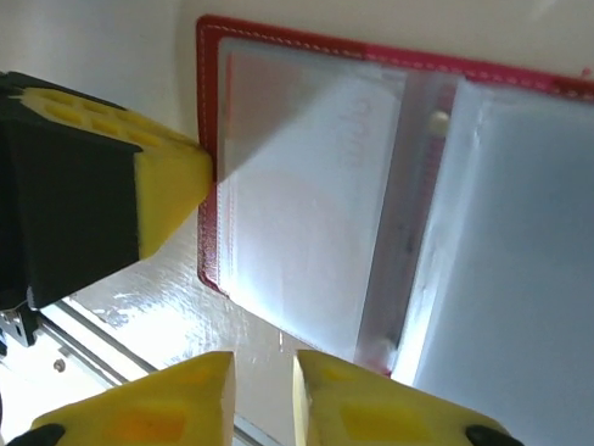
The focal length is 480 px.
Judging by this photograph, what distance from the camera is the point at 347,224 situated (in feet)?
0.454

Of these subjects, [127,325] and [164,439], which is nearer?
[164,439]

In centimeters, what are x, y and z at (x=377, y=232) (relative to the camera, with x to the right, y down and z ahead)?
(2.2, 0.2, 13.4)

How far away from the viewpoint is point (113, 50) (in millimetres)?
173

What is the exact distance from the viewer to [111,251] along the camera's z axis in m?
0.138

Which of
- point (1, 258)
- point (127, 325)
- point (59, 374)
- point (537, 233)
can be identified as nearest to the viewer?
point (537, 233)

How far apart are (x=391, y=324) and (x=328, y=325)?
0.023m

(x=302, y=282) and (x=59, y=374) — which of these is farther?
(x=59, y=374)

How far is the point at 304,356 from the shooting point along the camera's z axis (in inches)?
3.45

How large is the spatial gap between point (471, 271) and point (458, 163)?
0.027 metres

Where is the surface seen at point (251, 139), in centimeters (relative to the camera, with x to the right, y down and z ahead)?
(-1.4, -2.6, 14.5)

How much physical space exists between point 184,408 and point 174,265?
0.145 metres

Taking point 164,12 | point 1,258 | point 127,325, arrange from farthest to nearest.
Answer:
point 127,325, point 164,12, point 1,258

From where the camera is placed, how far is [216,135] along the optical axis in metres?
0.156

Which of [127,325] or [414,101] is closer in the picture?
[414,101]

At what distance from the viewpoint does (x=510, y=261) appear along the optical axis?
0.115m

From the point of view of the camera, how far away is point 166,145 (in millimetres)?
146

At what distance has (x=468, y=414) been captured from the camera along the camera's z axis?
0.228 ft

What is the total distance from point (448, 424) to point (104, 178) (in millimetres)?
102

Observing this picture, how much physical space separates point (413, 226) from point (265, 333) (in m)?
0.091

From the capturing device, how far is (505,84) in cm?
10.5

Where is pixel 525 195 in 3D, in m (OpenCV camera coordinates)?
(0.049, -0.006, 0.107)

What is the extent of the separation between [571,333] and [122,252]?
0.118 metres
